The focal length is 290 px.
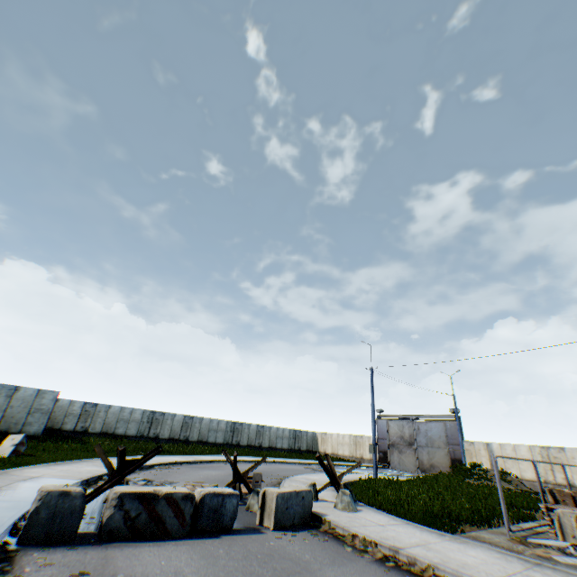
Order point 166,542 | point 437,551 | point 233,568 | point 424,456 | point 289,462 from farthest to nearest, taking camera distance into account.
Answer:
point 424,456, point 289,462, point 437,551, point 166,542, point 233,568

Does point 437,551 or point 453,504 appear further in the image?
point 453,504

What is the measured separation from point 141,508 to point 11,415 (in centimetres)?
1977

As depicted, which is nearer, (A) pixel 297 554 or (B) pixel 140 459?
(A) pixel 297 554

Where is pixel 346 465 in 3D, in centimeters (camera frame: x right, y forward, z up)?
(661, 3278, -2013)

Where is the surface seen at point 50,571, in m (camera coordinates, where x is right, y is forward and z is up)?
(-3.78, 4.57, -4.48)

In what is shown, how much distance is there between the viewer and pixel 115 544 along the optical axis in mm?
5785

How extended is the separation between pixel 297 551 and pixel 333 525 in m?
2.37

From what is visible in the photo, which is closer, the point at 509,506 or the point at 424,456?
the point at 509,506

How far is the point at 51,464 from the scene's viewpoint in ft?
41.7

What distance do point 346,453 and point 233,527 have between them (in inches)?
1586

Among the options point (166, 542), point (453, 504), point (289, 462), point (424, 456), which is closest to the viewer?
point (166, 542)

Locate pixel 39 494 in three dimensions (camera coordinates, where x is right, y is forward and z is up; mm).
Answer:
(-4968, 5750, -4106)

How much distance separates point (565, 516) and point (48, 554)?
13.4 meters

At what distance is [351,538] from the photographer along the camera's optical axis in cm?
759

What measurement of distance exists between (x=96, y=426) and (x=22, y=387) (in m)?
14.2

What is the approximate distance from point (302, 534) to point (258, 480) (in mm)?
5333

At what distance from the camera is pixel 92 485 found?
1062 cm

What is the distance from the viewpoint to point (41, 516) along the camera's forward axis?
5.59 m

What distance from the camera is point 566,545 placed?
8453mm

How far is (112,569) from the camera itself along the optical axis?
4.83 metres

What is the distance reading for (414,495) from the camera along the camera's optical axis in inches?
494

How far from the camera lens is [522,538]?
873cm
